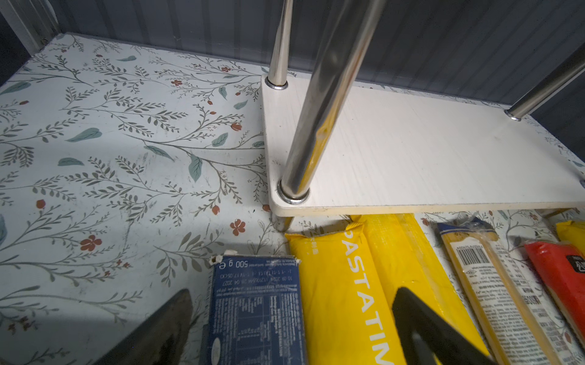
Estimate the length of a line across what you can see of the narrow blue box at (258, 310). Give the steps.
Physical size ≈ 6.9 cm
Edges: (209, 310), (301, 310)
Size in the image = 301 − 209 = 92 px
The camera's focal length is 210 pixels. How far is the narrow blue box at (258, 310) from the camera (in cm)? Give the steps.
Distance from the camera = focal length × physical size / size in the image = 210 × 6.9 / 92 = 15.8 cm
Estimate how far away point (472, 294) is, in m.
0.22
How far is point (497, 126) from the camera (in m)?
0.35
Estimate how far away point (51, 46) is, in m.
0.31
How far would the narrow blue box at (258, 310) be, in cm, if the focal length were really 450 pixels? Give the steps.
Distance from the camera = focal length × physical size / size in the image = 450 × 6.9 / 92 = 33.8 cm
